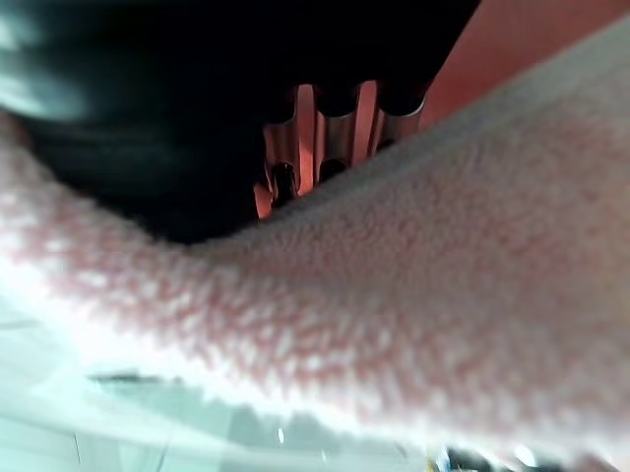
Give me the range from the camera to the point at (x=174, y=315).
0.063 meters.
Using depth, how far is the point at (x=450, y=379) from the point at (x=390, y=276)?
0.026 meters.
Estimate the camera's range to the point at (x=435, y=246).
0.085 meters.
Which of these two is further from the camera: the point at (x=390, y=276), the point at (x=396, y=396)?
The point at (x=390, y=276).
